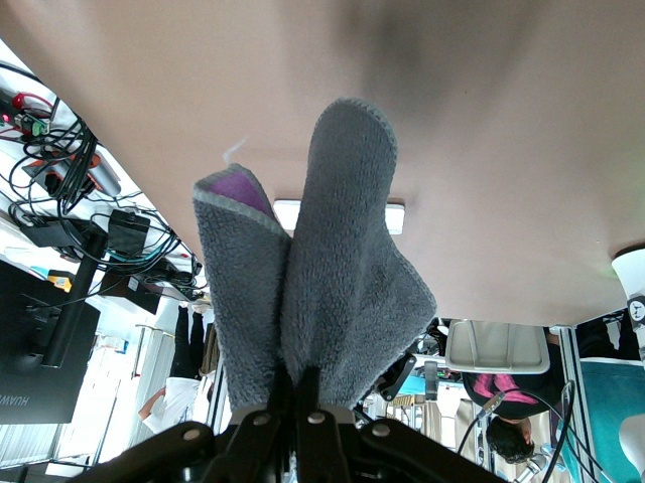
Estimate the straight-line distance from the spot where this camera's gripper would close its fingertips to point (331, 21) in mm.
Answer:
338

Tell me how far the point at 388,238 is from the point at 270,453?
11.6cm

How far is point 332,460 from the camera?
91 mm

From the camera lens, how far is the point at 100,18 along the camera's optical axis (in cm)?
38.5

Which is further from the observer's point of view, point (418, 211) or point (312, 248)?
point (418, 211)

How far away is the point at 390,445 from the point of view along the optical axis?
0.102 metres

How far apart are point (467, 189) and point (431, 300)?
436 millimetres

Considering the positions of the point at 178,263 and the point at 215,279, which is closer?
the point at 215,279

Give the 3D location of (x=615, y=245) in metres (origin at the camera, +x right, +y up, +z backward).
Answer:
(0.513, -0.003, -0.683)

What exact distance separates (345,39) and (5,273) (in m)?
0.861

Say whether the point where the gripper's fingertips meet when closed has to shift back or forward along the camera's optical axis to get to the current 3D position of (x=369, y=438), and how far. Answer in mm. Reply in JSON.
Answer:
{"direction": "back", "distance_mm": 57}

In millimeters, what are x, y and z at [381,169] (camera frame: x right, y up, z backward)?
(25, 33, -176)

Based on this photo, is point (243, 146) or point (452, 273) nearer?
point (243, 146)

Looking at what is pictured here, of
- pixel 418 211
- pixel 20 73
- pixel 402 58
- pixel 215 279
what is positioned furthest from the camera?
pixel 418 211

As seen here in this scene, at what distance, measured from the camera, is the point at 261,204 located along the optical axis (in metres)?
0.180

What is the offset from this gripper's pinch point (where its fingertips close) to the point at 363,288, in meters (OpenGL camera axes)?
(0.027, 0.040, -0.006)

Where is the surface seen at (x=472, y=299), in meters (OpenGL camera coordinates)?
(0.377, -0.144, -0.997)

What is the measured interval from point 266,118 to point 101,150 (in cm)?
29.6

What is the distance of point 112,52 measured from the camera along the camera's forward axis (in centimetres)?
42.1

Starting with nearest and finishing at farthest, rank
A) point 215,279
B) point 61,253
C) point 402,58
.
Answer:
point 215,279, point 402,58, point 61,253

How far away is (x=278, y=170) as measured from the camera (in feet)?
1.917

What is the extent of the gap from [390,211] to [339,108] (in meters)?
0.473

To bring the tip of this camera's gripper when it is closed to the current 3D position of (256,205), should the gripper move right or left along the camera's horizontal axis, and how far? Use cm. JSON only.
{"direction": "left", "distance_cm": 2.0}

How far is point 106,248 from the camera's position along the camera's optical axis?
86.5 cm

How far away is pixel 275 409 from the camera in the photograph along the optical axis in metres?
0.126

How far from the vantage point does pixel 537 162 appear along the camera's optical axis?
51.5 cm

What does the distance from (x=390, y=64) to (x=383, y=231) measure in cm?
28.3
